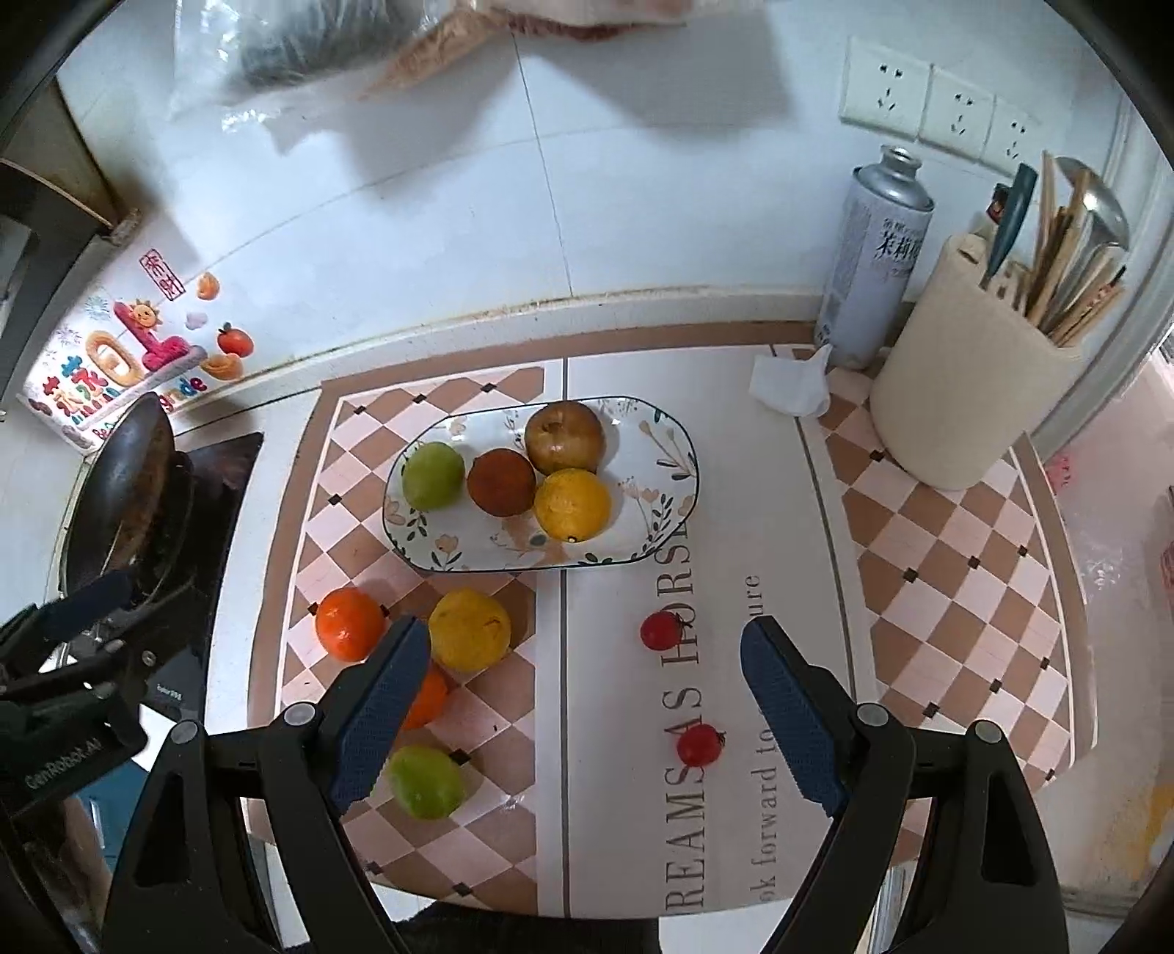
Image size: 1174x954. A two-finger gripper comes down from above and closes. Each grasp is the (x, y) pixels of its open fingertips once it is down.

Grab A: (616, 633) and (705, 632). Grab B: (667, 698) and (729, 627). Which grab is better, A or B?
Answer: A

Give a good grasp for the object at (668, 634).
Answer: [[627, 629], [693, 636]]

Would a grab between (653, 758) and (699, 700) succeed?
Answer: No

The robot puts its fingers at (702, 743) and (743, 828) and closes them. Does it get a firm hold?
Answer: No

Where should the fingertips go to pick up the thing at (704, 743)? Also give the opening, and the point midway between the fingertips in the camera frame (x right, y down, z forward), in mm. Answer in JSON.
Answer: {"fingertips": [[674, 773], [720, 714]], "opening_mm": 54, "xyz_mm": [81, 175, 283]}

